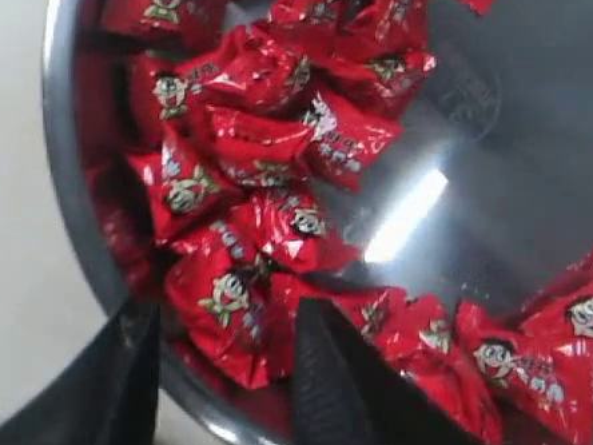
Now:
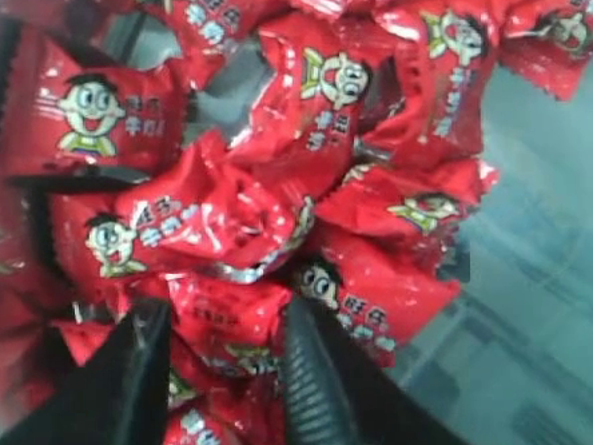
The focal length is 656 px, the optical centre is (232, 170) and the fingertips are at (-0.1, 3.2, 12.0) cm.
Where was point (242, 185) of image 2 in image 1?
[262, 41]
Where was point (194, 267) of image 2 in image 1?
[226, 104]
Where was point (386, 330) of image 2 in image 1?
[354, 155]
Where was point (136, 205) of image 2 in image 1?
[189, 67]
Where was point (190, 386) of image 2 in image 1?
[216, 182]
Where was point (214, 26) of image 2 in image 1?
out of view
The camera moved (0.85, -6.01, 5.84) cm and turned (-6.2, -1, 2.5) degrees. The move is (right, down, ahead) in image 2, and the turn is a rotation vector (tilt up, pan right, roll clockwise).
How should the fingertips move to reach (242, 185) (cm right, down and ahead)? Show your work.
Same point in image 1: (262, 41)
Lens distortion: small
With the camera's turn undone = (262, 41) rotated by (6.2, 1, -2.5) degrees = (267, -36)
Parallax in y = -36 − 185 = -221 px
Pixels from centre = -36 − 170 = -206 px
Depth = (focal length × move down − pixels from centre × move ahead) / parallax = (656 × (-6.01) − (-206) × 5.84) / (-221) = (-3942.56 − (-1203.04)) / (-221) = -2739.52 / (-221) = 12.4 cm
Right of the camera = (x − centre x) × depth / focal length = (242 − 232) × 12.4 / 656 = 0.2 cm
Down from the camera = (y − centre y) × depth / focal length = (185 − 170) × 12.4 / 656 = 0.3 cm
Offset = (right, down, depth) − fingertips = (0.2, 0.3, 12.4) − (-0.1, 3.2, 12.0) = (0.3, -2.9, 0.4) cm
Would closing now pinch that exact spot? no
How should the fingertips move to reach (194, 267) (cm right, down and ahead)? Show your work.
Same point in image 1: (226, 104)
Lens distortion: small
With the camera's turn undone = (226, 104) rotated by (6.2, 1, -2.5) degrees = (233, 31)
Parallax in y = 31 − 267 = -236 px
Pixels from centre = 31 − 170 = -139 px
Depth = (focal length × move down − pixels from centre × move ahead) / parallax = (656 × (-6.01) − (-139) × 5.84) / (-236) = (-3942.56 − (-811.76)) / (-236) = -3130.8 / (-236) = 13.3 cm
Right of the camera = (x − centre x) × depth / focal length = (194 − 232) × 13.3 / 656 = -0.8 cm
Down from the camera = (y − centre y) × depth / focal length = (267 − 170) × 13.3 / 656 = 2.0 cm
Offset = (right, down, depth) − fingertips = (-0.8, 2.0, 13.3) − (-0.1, 3.2, 12.0) = (-0.7, -1.2, 1.3) cm
Would closing now pinch that exact spot? no
